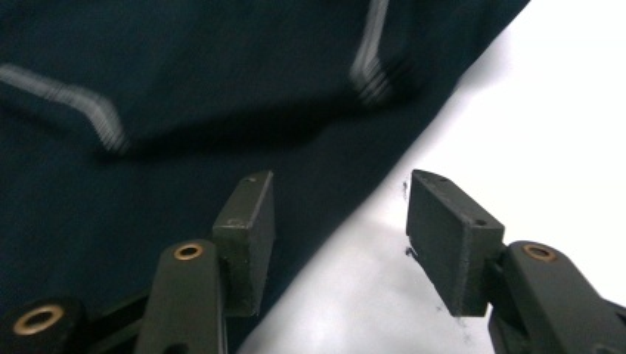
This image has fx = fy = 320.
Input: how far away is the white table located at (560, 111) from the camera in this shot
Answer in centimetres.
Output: 17.2 centimetres or so.
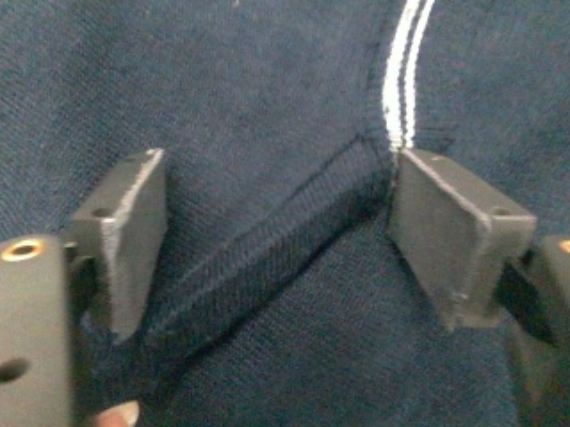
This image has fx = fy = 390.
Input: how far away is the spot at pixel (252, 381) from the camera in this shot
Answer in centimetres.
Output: 11.4 centimetres or so.
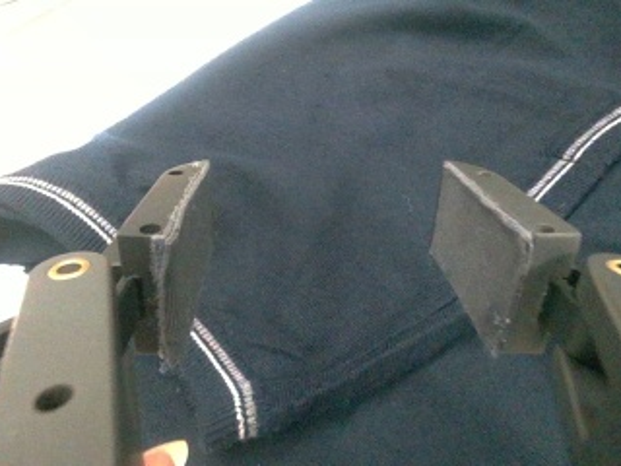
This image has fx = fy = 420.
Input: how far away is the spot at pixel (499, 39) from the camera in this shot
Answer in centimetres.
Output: 29.5 centimetres or so.
